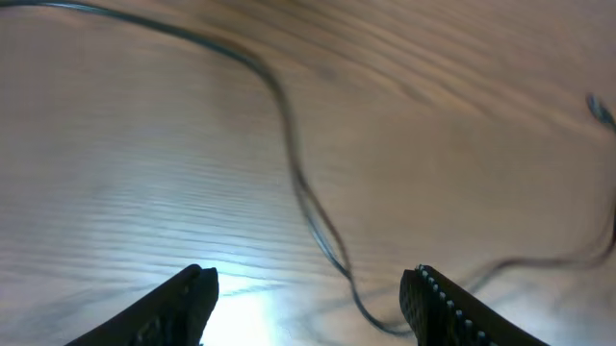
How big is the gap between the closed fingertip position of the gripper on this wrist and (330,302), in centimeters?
21.9

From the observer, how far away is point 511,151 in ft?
1.085

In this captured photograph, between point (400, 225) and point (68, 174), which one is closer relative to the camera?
point (68, 174)

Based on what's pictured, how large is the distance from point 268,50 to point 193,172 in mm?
111

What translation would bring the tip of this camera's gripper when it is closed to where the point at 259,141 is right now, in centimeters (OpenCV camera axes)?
(-4.0, -5.9, 15.7)

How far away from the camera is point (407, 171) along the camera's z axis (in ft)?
0.975

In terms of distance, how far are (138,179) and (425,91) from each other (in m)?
0.256

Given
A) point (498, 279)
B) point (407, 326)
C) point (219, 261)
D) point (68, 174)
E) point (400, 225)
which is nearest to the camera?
point (68, 174)

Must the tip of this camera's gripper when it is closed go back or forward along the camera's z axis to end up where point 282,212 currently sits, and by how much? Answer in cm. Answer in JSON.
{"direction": "forward", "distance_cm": 17.2}

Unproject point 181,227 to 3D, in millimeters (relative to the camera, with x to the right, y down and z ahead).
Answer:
(-101, 42, 245)

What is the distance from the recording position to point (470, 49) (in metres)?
0.297

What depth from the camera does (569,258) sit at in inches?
15.11

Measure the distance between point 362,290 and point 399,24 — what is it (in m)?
0.248

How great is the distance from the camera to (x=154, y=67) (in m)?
0.223

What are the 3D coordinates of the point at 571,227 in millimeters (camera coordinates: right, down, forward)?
(318, 66, 376)

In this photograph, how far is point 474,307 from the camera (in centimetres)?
6.8

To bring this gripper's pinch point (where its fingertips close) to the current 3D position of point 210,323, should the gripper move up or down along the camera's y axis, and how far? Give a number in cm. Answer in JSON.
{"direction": "down", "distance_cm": 9.4}

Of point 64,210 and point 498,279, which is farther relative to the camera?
point 498,279

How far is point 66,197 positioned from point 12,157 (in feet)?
0.132

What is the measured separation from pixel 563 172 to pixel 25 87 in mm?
508

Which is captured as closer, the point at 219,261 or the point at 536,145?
the point at 219,261

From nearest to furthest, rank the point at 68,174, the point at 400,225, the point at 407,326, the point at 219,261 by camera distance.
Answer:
the point at 68,174 < the point at 219,261 < the point at 400,225 < the point at 407,326

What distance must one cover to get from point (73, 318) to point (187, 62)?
0.210 m

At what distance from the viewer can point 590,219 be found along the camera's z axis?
0.384 metres

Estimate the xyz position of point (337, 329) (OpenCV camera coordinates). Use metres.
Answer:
(0.026, 0.151, 0.301)

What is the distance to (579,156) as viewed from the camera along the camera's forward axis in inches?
14.27

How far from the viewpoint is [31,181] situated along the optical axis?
212 mm
